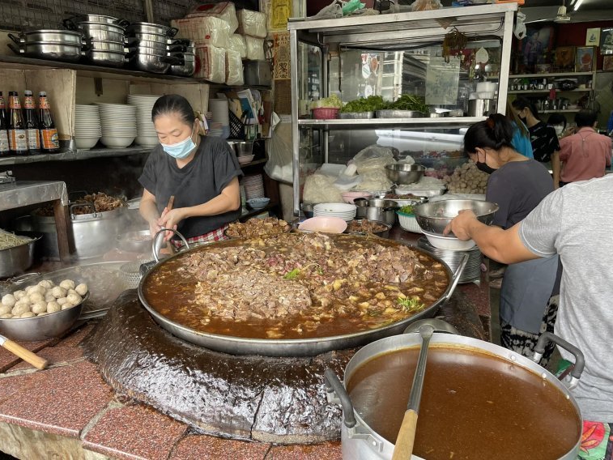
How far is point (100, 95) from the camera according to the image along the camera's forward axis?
4.41 metres

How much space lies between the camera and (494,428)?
3.81 ft

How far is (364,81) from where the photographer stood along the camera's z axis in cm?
587

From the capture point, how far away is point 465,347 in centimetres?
143

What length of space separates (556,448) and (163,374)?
1.26m

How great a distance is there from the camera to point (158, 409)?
65.3 inches

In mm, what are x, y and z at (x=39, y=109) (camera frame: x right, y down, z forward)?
(-2019, -908, 3425)

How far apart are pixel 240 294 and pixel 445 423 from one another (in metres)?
1.12

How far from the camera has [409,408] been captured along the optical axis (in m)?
1.02

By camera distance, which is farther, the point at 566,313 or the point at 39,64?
the point at 39,64

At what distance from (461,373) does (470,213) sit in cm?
124

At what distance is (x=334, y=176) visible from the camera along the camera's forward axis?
525cm

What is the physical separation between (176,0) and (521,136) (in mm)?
4241

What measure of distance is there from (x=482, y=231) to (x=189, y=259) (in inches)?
60.6

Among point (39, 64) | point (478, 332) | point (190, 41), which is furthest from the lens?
point (190, 41)

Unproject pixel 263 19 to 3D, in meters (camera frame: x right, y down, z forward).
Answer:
(-0.59, -2.88, 6.20)

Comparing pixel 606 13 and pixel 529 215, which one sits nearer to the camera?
pixel 529 215

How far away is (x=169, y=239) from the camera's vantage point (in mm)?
3123

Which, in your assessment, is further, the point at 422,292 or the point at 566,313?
the point at 422,292

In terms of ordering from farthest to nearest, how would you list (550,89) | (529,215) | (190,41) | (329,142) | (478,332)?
(550,89) → (329,142) → (190,41) → (478,332) → (529,215)

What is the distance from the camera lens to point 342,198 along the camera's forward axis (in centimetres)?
481

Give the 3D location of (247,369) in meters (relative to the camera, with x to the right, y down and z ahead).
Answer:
(-0.21, 0.49, 1.61)

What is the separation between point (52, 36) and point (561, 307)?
11.3ft
